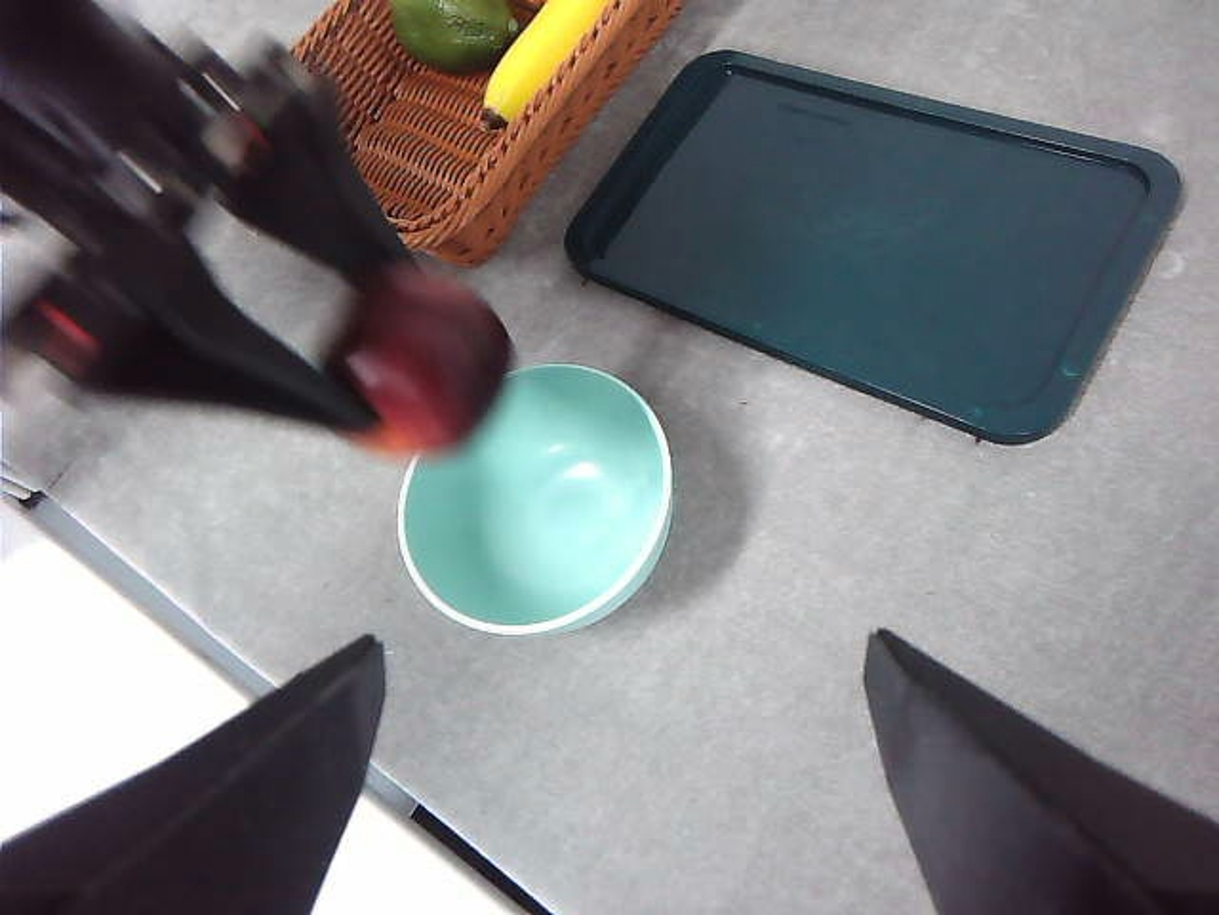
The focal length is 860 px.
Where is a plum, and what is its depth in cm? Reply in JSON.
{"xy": [423, 355], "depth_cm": 23.6}
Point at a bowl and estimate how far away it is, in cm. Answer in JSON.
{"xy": [536, 506], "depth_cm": 39.6}
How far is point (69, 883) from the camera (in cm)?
6.7
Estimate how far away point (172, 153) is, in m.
0.218
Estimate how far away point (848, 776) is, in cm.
32.5
